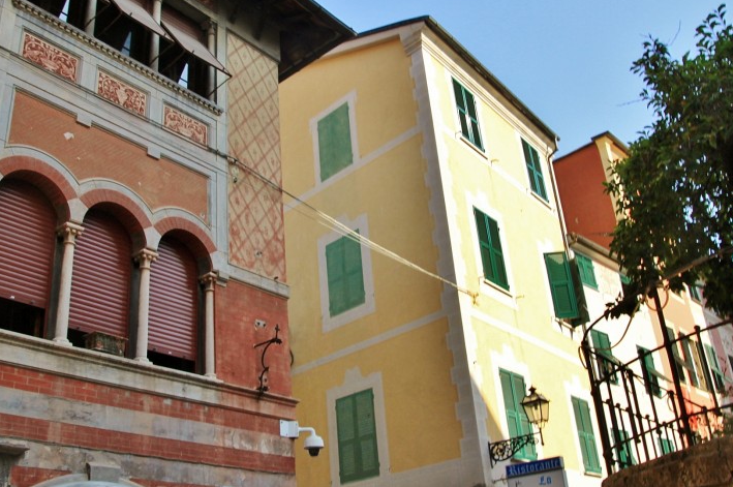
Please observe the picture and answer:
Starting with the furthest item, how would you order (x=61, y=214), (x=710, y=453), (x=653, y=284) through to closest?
(x=61, y=214) > (x=653, y=284) > (x=710, y=453)

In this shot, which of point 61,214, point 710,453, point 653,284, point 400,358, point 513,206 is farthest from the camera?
point 513,206

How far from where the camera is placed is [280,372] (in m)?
9.96

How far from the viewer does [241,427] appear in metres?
9.12

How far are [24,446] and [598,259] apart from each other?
1580 centimetres

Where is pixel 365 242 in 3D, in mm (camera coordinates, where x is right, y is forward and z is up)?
(-22, 14413, 20)

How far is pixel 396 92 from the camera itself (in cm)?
1648

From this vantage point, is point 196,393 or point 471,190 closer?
point 196,393

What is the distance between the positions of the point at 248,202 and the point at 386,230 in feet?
17.1

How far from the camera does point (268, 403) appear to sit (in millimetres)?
9579

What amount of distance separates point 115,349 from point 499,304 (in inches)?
335

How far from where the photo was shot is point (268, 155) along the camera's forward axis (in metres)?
11.3

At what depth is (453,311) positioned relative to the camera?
13.8m

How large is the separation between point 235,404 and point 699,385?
1627 cm

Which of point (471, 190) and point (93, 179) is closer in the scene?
point (93, 179)

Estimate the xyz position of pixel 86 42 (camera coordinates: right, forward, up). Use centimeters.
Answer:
(-336, 939, 240)

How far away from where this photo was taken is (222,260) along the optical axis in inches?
389

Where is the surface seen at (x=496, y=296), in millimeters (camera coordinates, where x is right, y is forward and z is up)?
(2466, 15147, -997)

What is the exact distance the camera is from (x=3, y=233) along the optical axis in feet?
26.0

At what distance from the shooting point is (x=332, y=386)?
1518 cm

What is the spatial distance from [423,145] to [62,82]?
315 inches

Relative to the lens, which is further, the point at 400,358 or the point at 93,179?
the point at 400,358

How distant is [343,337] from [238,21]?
638 cm
